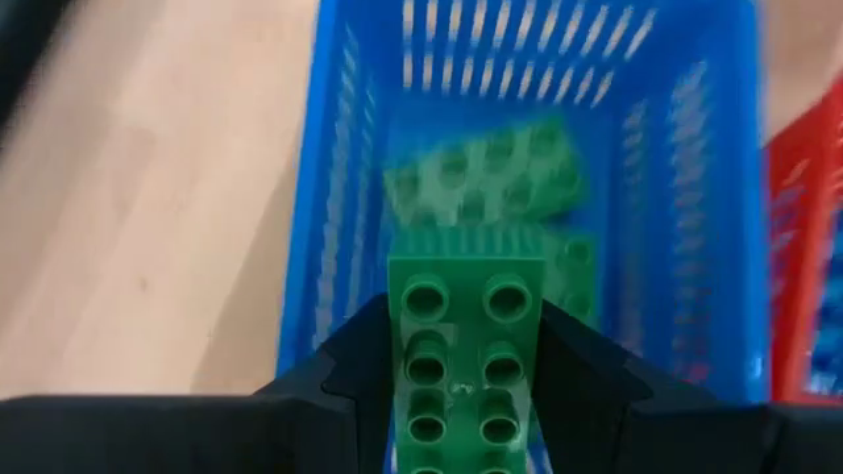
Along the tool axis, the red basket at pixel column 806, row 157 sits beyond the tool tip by 1.8 cm.
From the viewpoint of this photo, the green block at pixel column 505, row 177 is 14.2 cm away.
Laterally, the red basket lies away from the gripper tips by 9.2 cm to the right.
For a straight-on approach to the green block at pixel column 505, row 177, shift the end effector 1.6 cm to the right and 2.7 cm up.
